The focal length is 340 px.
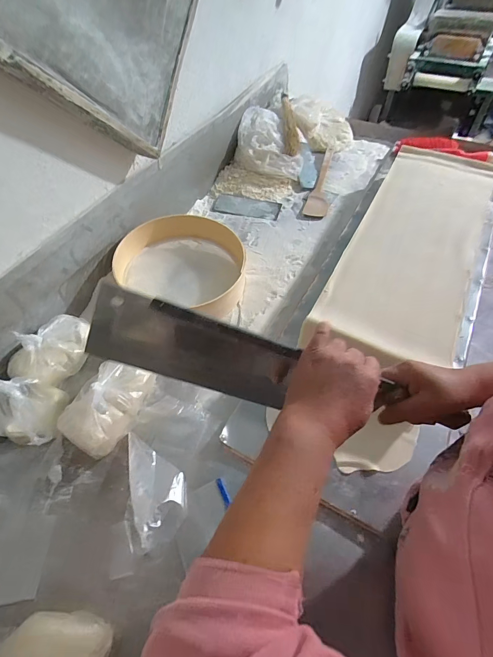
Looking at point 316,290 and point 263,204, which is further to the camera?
point 263,204

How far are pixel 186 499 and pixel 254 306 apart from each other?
1.413 ft

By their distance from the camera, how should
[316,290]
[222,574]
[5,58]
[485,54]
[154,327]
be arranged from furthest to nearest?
[485,54]
[316,290]
[5,58]
[154,327]
[222,574]

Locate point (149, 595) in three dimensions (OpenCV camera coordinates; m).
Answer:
(-0.139, 0.382, 0.490)

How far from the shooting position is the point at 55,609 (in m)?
0.489

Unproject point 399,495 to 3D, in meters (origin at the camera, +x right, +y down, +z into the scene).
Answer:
(0.241, 0.263, 0.539)

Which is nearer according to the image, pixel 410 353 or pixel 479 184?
pixel 410 353

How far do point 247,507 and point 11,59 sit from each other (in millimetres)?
614

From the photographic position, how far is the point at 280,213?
1041 millimetres

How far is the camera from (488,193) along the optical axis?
2.938 feet

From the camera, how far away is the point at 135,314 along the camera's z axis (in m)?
0.320

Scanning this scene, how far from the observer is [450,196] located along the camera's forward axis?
2.908 feet

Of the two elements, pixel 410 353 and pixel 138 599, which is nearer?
pixel 138 599

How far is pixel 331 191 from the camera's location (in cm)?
110.5

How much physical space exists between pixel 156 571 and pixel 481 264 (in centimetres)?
96.2

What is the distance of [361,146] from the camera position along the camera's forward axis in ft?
4.266

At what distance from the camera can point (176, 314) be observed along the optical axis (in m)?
0.321

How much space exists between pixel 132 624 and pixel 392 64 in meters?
2.997

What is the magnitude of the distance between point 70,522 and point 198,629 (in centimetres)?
45.7

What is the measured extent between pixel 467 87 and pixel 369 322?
7.706ft

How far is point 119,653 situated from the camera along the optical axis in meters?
0.450

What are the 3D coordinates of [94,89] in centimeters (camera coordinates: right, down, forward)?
(-25.7, -40.5, 58.0)

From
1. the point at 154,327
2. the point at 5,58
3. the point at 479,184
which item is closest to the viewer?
the point at 154,327
